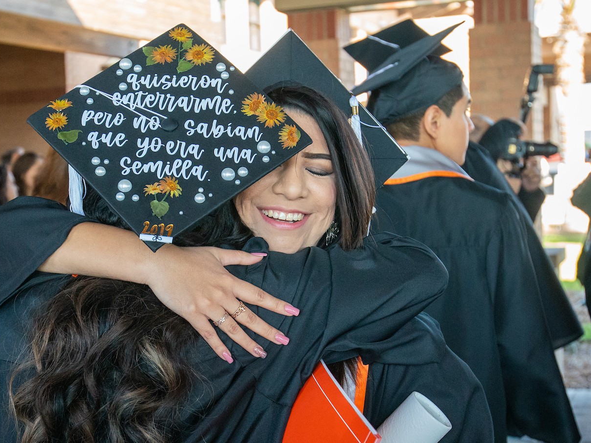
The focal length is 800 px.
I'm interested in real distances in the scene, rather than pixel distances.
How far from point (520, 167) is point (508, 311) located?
7.05 ft

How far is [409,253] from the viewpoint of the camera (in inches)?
58.6

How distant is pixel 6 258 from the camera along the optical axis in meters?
1.48

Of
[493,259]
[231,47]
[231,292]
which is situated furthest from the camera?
[231,47]

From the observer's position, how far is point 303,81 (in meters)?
1.77

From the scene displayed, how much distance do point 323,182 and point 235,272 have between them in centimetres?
30

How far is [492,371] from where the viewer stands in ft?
9.00

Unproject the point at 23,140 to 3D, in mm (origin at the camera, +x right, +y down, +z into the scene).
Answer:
(-5865, -1755, 16749)

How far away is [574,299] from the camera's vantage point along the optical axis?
9.57m

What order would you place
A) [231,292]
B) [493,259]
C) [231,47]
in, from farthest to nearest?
[231,47] > [493,259] > [231,292]

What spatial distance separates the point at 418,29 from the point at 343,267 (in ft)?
7.70

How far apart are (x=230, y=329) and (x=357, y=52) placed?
2.43 metres

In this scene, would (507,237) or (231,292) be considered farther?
(507,237)

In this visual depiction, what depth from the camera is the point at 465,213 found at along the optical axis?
286 cm

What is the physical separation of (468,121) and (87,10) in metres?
11.0

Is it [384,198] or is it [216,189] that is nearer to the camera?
[216,189]

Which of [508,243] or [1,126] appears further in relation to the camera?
[1,126]

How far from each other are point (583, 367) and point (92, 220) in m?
6.06

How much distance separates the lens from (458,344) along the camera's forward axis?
9.13ft

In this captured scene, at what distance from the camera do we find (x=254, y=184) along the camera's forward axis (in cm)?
156

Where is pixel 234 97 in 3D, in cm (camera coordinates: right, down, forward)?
(-11, -22, 139)

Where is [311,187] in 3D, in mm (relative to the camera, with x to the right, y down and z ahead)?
(30, -66, 1566)

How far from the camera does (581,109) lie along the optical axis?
20.8m
